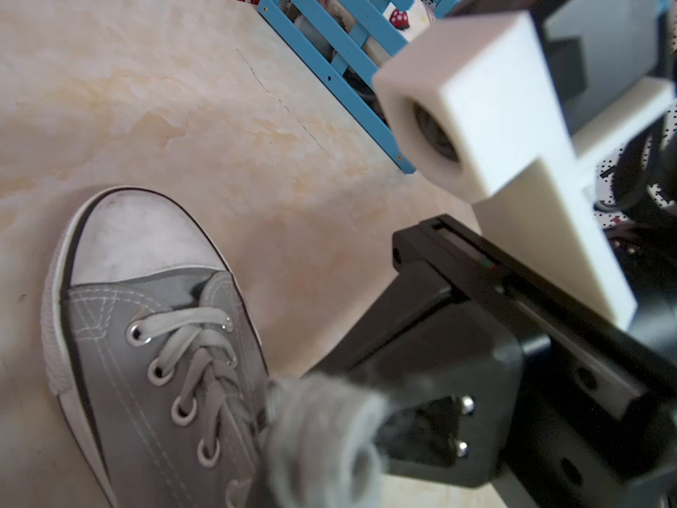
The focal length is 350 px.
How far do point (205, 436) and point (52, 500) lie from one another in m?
0.06

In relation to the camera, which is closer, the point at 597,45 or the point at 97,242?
the point at 597,45

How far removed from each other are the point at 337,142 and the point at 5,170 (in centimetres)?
30.3

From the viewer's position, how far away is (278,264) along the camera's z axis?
0.808 ft

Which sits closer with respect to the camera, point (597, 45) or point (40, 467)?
point (597, 45)

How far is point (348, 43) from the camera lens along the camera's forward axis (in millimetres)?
429

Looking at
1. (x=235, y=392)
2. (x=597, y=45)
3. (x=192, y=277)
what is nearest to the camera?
(x=597, y=45)

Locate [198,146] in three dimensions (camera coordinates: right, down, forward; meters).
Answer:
(-0.109, -0.079, 0.257)

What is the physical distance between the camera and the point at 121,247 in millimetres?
140

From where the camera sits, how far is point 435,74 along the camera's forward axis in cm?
7.1

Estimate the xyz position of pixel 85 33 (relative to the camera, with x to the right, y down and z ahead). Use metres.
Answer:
(-0.197, -0.161, 0.244)

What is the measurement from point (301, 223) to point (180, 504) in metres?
0.20

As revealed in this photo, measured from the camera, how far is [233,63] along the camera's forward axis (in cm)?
35.4

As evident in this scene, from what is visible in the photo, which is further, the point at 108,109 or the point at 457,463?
the point at 108,109

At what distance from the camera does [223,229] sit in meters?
0.23

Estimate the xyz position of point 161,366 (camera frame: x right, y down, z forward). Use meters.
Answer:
(-0.066, 0.039, 0.122)

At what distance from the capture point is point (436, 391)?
0.10 metres

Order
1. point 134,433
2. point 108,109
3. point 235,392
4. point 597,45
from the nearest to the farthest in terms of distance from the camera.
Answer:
point 597,45, point 134,433, point 235,392, point 108,109

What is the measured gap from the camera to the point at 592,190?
91 millimetres

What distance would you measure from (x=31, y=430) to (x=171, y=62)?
0.929ft

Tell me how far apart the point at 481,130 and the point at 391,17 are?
0.44 meters

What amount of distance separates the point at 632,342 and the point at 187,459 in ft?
0.44

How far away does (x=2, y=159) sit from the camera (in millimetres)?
160
